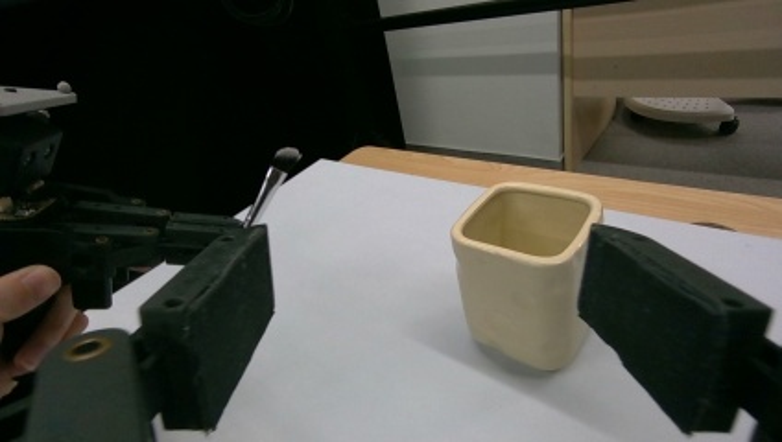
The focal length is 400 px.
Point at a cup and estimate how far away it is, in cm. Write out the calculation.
Pixel: (519, 232)
Endpoints: (509, 356), (531, 184)
Apparent size = sqrt((531 - 509)**2 + (356 - 184)**2) = 173 px
True size ~ 12.4 cm
Distance = focal length * true size / apparent size = 400 * 12.4 / 173 = 28.7 cm
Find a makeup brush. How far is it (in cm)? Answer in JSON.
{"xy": [286, 157], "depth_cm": 22.4}
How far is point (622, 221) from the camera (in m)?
0.393
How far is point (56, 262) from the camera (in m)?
0.185
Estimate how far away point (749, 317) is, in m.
0.061
